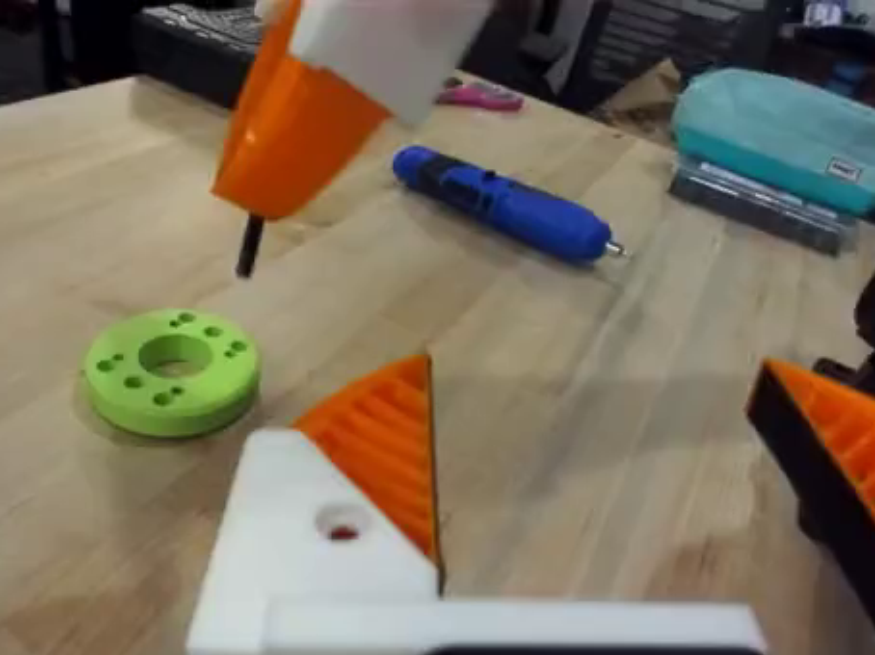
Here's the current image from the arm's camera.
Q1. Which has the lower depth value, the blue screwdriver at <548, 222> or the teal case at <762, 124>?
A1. blue screwdriver

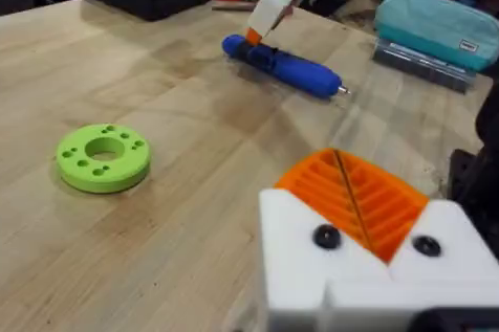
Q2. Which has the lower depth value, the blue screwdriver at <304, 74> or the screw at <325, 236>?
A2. screw

